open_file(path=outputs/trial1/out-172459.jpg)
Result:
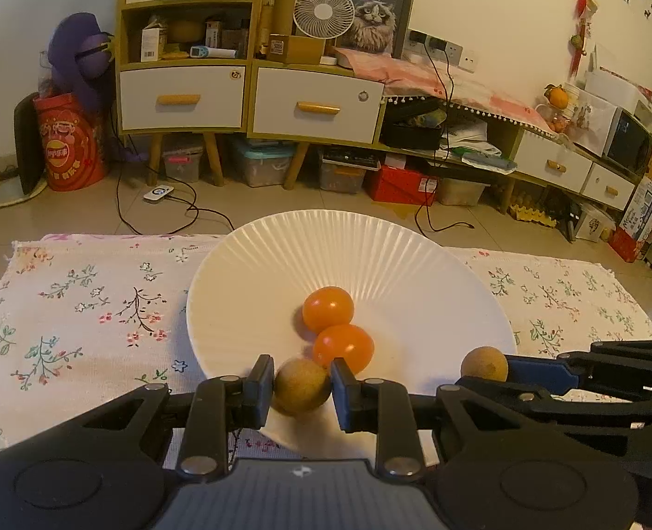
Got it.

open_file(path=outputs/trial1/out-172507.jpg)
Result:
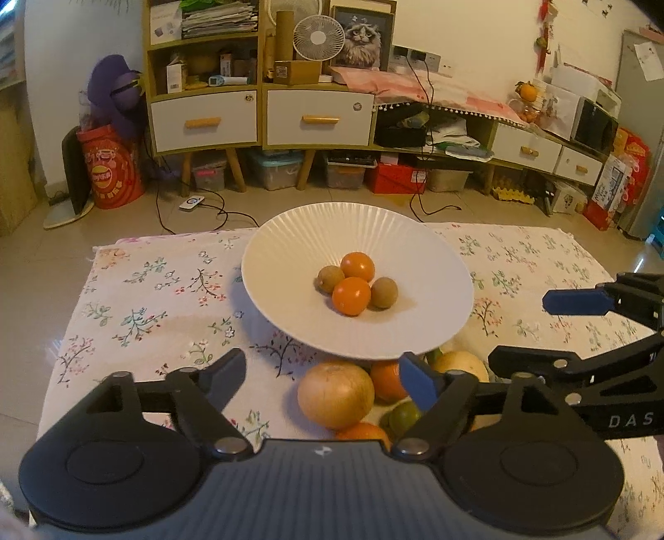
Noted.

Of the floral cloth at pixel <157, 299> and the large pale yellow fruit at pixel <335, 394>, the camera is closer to the large pale yellow fruit.
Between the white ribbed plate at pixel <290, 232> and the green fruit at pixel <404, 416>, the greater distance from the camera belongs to the white ribbed plate.
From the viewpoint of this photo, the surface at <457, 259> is 290 millimeters away.
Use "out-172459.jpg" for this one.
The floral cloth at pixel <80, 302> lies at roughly 205 millimeters from the camera.
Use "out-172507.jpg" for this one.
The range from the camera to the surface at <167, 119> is 817 millimeters.
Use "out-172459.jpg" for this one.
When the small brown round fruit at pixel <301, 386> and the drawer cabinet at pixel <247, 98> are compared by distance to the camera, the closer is the small brown round fruit.
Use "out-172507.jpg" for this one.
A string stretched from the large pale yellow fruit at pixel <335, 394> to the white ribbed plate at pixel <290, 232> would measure 181 millimeters.
